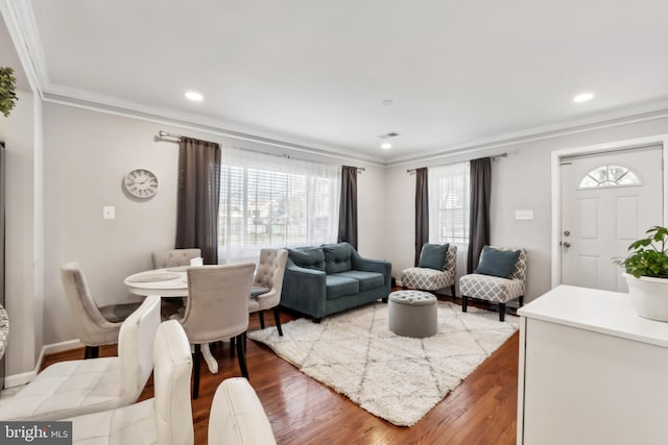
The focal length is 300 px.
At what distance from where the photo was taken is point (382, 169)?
5.91 metres

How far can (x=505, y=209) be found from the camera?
433cm

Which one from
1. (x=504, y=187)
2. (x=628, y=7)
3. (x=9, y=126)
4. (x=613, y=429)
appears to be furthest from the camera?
(x=504, y=187)

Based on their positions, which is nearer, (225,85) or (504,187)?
(225,85)

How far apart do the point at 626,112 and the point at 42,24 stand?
5.33 metres

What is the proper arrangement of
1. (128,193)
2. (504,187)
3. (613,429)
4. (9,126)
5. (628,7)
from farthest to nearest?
1. (504,187)
2. (128,193)
3. (9,126)
4. (628,7)
5. (613,429)

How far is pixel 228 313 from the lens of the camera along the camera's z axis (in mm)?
2211

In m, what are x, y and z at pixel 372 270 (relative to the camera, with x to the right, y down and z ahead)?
(0.58, 0.73, 4.54)

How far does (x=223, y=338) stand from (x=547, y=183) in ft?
14.0

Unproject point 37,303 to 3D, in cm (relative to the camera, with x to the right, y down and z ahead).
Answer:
(-248, 68, 249)

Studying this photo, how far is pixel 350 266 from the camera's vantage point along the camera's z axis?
15.6 ft

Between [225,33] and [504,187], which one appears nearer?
[225,33]

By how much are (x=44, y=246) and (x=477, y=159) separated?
5.31 m

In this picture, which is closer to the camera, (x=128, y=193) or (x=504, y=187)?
(x=128, y=193)

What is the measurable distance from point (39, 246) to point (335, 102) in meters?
3.02

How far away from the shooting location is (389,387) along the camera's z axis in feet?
7.29

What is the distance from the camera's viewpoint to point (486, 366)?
2.58 m

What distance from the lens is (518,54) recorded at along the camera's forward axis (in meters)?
2.26

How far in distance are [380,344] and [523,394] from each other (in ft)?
5.76

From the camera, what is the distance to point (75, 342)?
293 cm

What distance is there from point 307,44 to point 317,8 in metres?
0.37

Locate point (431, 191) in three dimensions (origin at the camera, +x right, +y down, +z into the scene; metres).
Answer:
(1.69, -0.54, 5.15)

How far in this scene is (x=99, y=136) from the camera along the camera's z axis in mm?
3021
